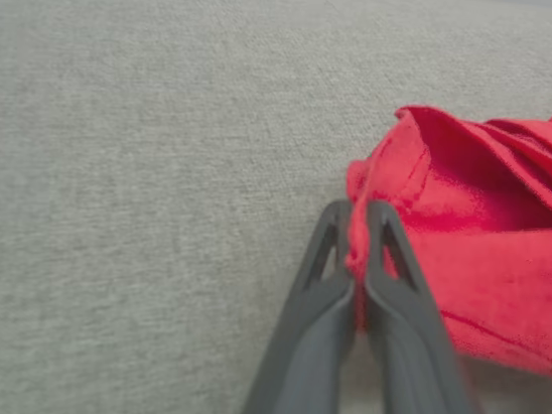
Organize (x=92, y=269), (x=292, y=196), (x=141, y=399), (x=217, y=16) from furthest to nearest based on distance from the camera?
1. (x=217, y=16)
2. (x=292, y=196)
3. (x=92, y=269)
4. (x=141, y=399)

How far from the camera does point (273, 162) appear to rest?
176 millimetres

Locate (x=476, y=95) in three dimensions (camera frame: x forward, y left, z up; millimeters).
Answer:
(223, -96, 54)

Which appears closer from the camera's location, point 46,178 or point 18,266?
point 18,266

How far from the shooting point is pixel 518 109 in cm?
21.9

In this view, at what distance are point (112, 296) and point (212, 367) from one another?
0.032 metres

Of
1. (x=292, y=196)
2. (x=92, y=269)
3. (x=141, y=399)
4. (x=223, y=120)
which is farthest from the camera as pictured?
(x=223, y=120)

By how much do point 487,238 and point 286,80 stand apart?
0.403 ft

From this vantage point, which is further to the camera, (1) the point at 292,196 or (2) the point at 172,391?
(1) the point at 292,196

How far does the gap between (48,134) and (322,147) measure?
90 mm

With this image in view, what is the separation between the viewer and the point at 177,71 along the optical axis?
208 mm

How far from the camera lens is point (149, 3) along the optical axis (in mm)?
249

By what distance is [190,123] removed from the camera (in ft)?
0.608

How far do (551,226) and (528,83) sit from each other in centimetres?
14.9

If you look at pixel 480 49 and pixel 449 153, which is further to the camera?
pixel 480 49

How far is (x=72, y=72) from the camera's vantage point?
0.656ft

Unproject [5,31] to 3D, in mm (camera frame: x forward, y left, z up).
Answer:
(216, 108, 71)

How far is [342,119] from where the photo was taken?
198 mm

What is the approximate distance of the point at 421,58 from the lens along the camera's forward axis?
0.243 metres

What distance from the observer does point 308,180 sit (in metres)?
0.171

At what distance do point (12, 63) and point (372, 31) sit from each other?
165mm

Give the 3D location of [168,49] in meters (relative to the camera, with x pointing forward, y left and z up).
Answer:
(0.219, 0.045, 0.067)

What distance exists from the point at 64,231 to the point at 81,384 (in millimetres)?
45
